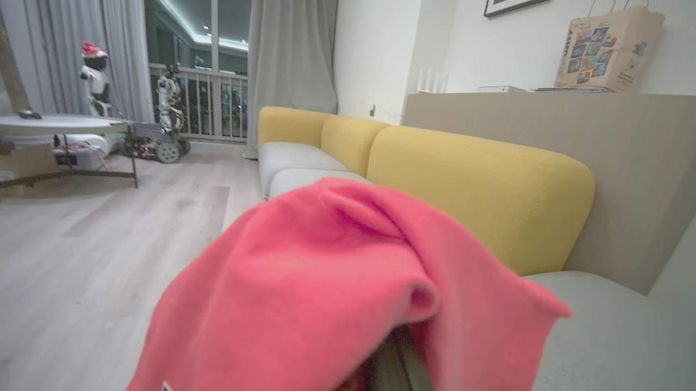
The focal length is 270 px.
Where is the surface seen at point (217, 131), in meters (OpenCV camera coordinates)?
(-1.656, -0.836, 3.480)

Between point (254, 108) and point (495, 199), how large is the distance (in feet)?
10.06

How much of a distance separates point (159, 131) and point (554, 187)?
3.20m

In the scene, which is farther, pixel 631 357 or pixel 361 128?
pixel 361 128

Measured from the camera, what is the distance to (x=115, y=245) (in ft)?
4.10

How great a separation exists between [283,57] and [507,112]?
2.77 metres

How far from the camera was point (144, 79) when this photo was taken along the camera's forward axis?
2.90 meters

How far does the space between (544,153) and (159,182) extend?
8.020 feet

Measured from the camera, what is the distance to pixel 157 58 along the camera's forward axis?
304.2 cm

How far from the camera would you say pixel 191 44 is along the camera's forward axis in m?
3.16

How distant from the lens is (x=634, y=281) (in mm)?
754

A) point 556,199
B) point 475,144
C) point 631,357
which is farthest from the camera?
point 475,144

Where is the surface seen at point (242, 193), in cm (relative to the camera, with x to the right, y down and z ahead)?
(-81.0, -2.0, 212.0)

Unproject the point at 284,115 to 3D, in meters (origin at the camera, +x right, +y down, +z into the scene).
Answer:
(-0.616, -0.788, 2.667)

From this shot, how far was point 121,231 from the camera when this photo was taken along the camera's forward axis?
1.37m

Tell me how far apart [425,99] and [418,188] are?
31.04 inches

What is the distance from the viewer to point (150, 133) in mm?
2685

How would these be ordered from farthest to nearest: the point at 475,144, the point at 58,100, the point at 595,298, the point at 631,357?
the point at 58,100
the point at 475,144
the point at 595,298
the point at 631,357

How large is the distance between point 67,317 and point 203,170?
6.377ft

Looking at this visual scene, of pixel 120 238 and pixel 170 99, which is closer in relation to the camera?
pixel 120 238

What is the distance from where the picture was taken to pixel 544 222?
0.77 m

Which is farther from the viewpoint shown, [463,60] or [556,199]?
[463,60]

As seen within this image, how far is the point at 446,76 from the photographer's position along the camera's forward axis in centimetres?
193.5
